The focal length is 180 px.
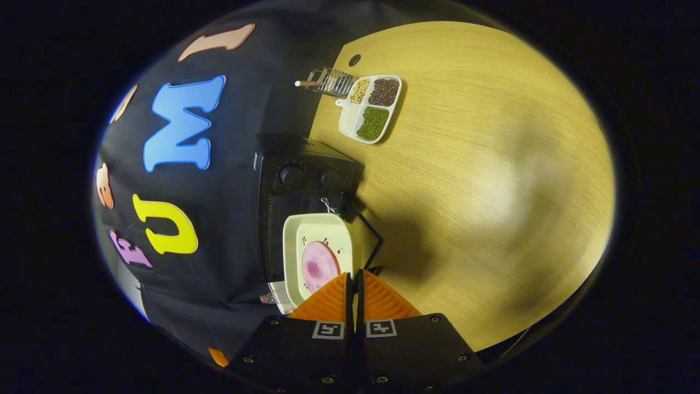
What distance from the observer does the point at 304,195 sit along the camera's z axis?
0.282 meters

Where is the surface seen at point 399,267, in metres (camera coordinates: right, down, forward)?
(0.078, 0.122, 0.258)

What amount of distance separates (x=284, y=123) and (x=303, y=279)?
0.508 m

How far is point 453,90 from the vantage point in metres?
0.162

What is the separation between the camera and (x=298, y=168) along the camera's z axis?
0.245m

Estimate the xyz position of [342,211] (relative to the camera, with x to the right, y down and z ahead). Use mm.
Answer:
(-16, 21, 312)

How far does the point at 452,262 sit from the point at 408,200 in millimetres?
118

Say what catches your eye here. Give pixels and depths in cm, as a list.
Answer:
- white dish (317, 254): 18.8 cm

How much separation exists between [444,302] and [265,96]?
2.297ft

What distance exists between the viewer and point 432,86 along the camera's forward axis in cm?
18.6

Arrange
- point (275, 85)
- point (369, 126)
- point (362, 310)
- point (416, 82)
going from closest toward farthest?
point (362, 310) < point (416, 82) < point (369, 126) < point (275, 85)

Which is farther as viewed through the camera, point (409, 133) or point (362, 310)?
point (409, 133)

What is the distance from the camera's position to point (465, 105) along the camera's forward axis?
15.5 cm

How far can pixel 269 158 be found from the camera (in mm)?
221

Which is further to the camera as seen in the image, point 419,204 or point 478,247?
point 419,204

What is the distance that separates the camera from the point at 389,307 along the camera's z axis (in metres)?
0.084

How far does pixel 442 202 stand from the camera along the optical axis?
0.201 meters

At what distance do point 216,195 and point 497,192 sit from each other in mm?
728
